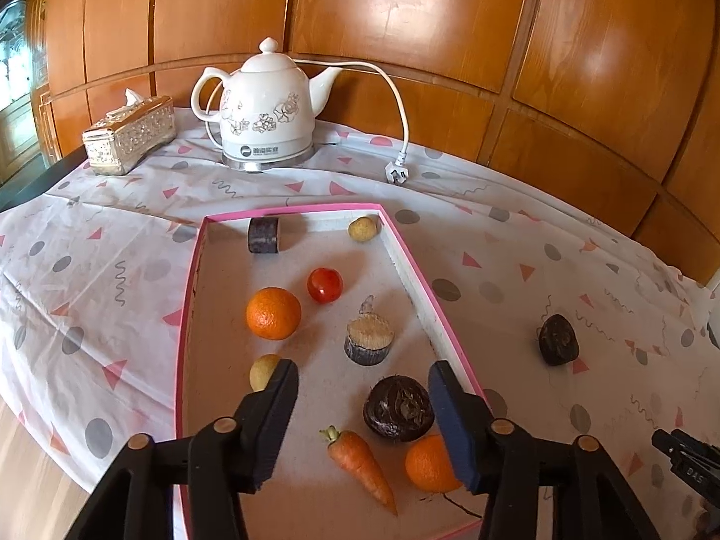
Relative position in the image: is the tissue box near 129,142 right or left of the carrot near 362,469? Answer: left
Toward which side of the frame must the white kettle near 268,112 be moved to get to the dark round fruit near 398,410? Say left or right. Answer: right
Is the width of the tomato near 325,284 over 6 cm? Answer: no
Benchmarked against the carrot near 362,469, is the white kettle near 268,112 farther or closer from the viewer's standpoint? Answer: farther
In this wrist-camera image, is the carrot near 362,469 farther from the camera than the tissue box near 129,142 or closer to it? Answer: closer
